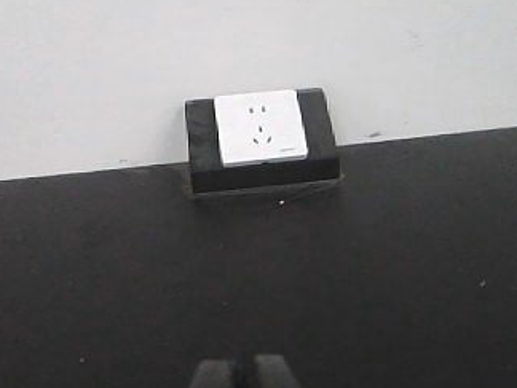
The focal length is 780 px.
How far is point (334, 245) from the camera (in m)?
0.655
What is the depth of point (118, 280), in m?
0.631
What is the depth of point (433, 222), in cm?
67.7
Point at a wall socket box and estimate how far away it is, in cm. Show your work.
Pixel: (252, 141)
Opposite edges: (188, 148), (333, 131)
Apparent size = sqrt((333 - 188)^2 + (148 - 131)^2) = 146 px
Physical size: about 14.4 cm
Distance from the camera = focal length * physical size / apparent size = 780 * 14.4 / 146 = 76.9 cm
